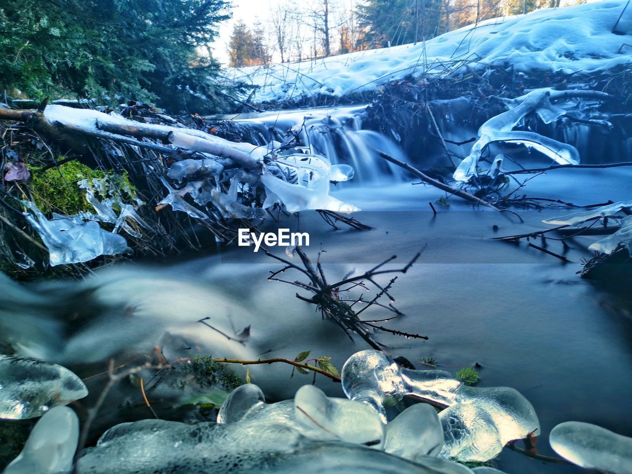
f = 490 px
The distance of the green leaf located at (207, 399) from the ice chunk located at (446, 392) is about 24.9 cm.
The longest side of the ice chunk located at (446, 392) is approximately 21.1 cm.
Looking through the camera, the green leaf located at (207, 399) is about 51.0 cm away.
